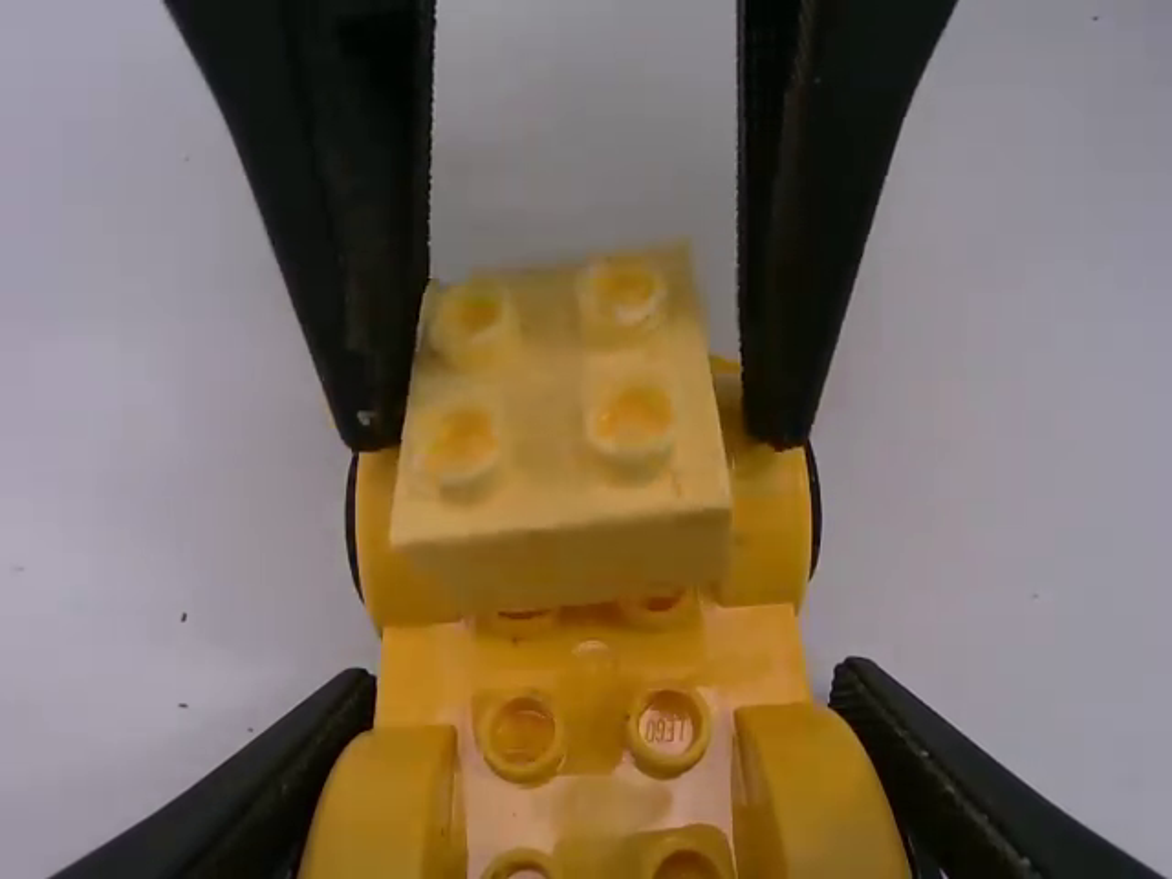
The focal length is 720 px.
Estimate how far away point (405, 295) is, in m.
0.07
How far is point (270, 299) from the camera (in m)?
0.14
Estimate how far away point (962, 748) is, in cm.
6.7
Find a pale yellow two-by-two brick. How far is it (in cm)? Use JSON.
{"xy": [559, 431], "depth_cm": 7.2}
